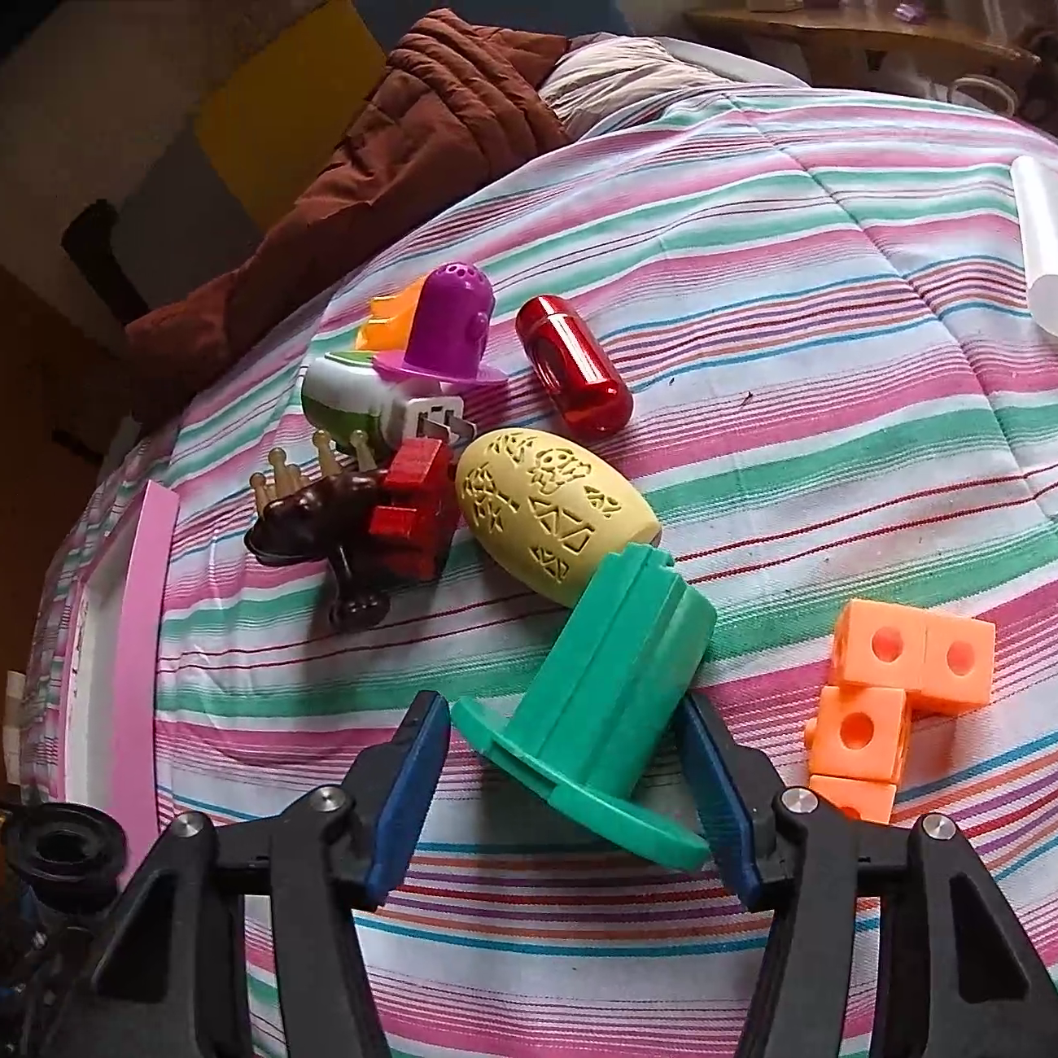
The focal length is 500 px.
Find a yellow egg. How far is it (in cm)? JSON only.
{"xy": [539, 501], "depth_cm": 13.5}
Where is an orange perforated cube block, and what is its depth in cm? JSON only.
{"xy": [856, 736], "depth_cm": 9.0}
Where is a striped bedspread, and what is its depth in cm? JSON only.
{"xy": [797, 273], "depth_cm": 16.6}
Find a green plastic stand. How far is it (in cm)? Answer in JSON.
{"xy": [580, 736], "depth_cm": 10.2}
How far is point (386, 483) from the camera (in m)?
0.155
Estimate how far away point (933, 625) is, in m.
0.089
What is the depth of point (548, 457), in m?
0.140
